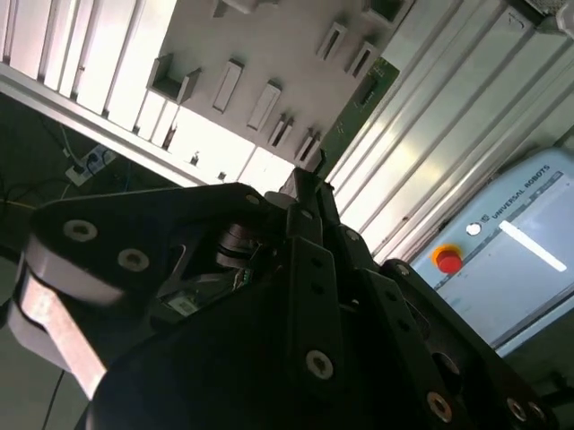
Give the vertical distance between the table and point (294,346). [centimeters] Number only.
37.1
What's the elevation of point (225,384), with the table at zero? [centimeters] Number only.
37.8
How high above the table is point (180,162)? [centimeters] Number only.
0.0
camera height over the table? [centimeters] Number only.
41.5
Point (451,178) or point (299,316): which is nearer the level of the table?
point (451,178)
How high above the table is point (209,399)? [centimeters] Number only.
38.1
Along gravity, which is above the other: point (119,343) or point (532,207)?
point (119,343)
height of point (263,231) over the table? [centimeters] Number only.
31.9
